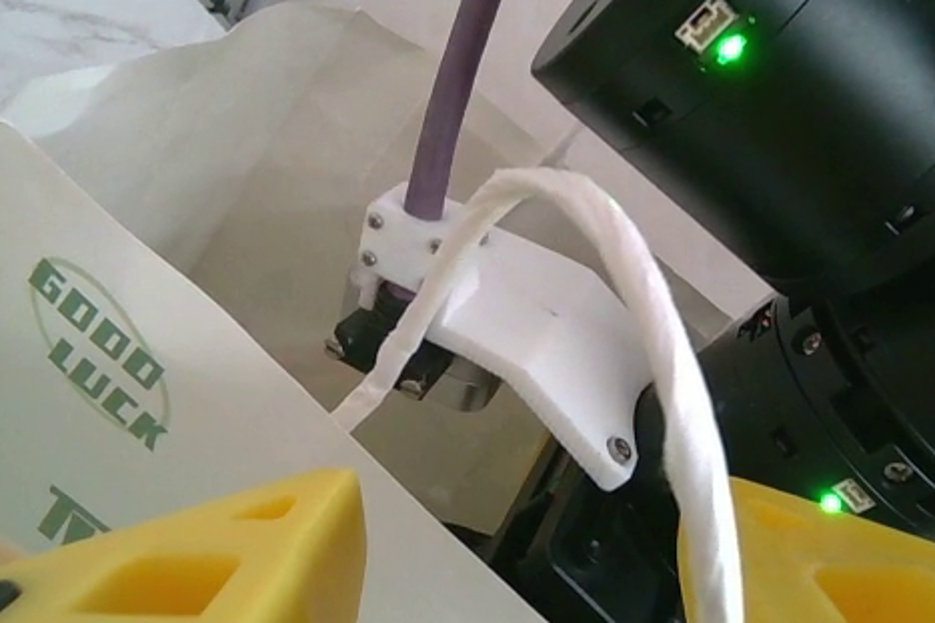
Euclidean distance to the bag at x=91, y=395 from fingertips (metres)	0.09
